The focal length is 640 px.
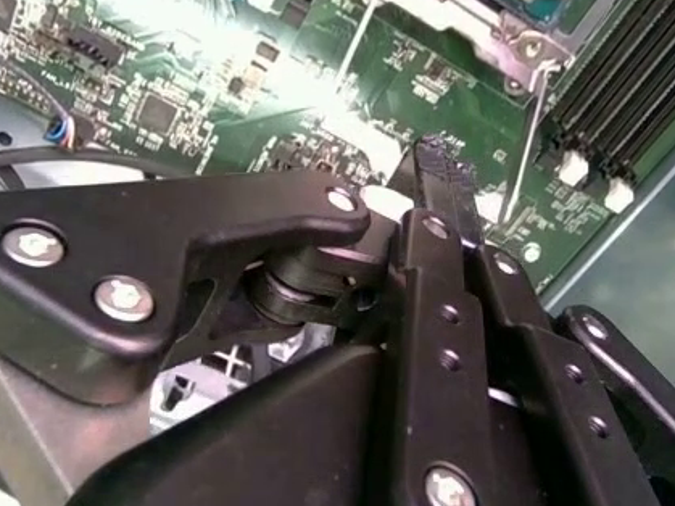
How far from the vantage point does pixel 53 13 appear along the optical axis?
0.678 feet

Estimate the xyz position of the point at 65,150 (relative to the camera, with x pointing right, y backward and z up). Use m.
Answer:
(-0.092, -0.222, 0.035)

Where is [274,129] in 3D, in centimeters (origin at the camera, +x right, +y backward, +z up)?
(-2.2, -22.6, 4.3)

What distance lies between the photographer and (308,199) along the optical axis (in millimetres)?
109

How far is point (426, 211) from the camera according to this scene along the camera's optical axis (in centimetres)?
12.5

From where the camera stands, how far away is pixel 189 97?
0.727 ft

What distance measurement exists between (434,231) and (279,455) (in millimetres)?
65

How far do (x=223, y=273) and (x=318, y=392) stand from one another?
1.13 inches

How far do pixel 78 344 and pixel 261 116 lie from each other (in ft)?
0.548

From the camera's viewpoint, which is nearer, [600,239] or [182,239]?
[182,239]

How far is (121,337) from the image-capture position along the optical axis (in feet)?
0.221

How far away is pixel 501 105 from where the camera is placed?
0.707ft

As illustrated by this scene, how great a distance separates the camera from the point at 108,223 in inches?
3.21

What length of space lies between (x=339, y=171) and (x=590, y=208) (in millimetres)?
96

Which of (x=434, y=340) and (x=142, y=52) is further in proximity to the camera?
(x=142, y=52)

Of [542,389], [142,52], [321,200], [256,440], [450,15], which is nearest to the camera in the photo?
[256,440]

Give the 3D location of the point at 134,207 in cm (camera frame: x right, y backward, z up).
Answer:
(-2.7, -8.7, 0.6)

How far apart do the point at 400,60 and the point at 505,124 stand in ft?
0.142

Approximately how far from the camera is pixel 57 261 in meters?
0.072

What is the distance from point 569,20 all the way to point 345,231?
0.134m

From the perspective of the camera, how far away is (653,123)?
0.212m

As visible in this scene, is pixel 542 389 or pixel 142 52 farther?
pixel 142 52

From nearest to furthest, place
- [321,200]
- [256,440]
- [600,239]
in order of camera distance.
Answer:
[256,440], [321,200], [600,239]
